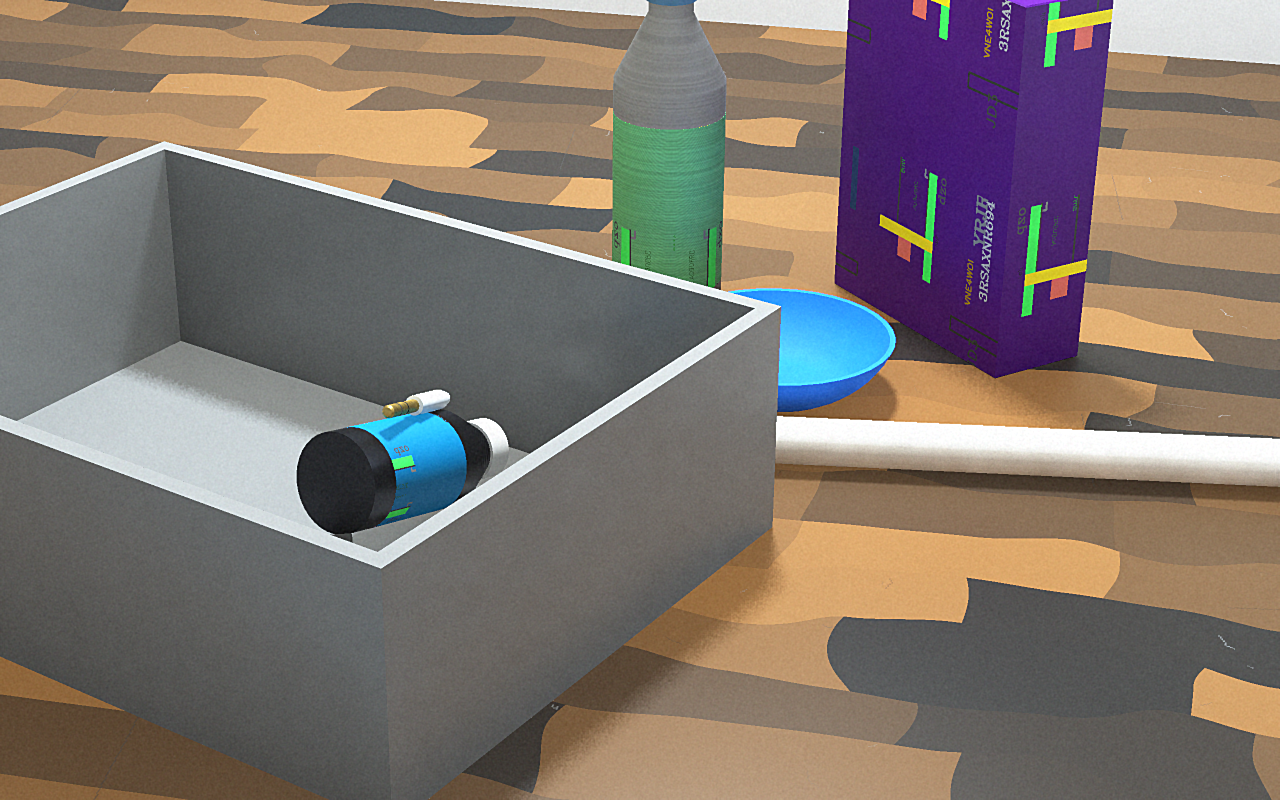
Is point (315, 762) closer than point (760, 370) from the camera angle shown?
Yes

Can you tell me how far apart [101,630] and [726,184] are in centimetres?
70.4

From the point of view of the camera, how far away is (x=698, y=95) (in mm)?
1334

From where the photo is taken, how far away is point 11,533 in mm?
1013

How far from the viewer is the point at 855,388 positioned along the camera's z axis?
4.144ft

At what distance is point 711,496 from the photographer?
43.41 inches

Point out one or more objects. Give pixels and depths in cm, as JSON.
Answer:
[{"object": "plug", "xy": [417, 404], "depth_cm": 112.4}]

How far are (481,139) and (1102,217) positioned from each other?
0.441 metres

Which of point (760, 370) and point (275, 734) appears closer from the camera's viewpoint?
point (275, 734)

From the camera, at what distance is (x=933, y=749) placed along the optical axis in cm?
99.4

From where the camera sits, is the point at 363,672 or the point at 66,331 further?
the point at 66,331

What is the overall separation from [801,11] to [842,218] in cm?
53.7

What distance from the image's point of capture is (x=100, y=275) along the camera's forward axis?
4.205 ft

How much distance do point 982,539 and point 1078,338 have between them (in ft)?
0.756

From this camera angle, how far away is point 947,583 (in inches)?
44.04

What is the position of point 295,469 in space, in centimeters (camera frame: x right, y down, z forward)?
(-17.8, 3.6, 121.0)

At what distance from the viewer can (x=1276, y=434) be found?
1.264m

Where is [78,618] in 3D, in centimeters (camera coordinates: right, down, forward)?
(-24.2, 9.4, 100.8)
